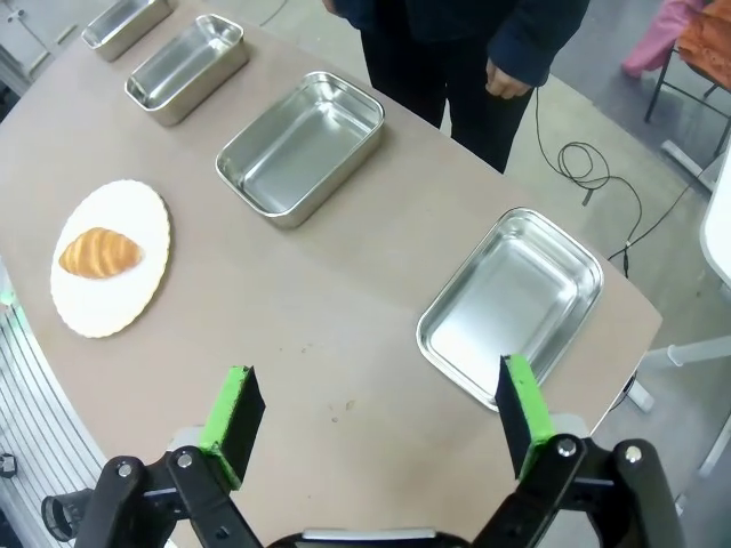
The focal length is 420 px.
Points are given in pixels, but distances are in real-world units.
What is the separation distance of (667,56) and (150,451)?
6.528ft

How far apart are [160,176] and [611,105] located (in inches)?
70.52

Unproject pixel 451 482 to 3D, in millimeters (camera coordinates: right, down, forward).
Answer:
(89, 188, 365)

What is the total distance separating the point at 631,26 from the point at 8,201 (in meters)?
2.69

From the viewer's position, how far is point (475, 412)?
1.265 feet

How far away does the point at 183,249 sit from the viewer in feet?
1.58

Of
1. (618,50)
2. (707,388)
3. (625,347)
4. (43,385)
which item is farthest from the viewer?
(618,50)

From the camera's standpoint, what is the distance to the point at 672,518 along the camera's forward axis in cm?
5.9

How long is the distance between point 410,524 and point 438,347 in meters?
0.18

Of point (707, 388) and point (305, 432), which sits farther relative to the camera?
point (707, 388)

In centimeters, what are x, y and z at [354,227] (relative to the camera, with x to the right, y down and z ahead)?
(-0.5, -6.6, 46.1)

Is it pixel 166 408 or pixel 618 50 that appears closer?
pixel 166 408

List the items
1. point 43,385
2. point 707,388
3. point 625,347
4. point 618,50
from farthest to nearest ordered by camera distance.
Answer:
1. point 618,50
2. point 707,388
3. point 43,385
4. point 625,347

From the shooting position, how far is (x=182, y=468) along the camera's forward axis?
8.9 centimetres

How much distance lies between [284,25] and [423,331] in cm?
192.1

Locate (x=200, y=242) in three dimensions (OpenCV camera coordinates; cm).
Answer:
(-19.3, -5.4, 48.1)

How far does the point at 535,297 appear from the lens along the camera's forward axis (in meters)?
0.41

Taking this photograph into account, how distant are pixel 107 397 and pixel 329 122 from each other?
1.468 feet

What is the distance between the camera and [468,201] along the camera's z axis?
0.45m

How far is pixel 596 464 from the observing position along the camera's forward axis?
0.277 ft

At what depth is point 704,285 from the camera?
119.0 cm

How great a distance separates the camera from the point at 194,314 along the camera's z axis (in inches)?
18.20

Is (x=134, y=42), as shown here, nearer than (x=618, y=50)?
Yes
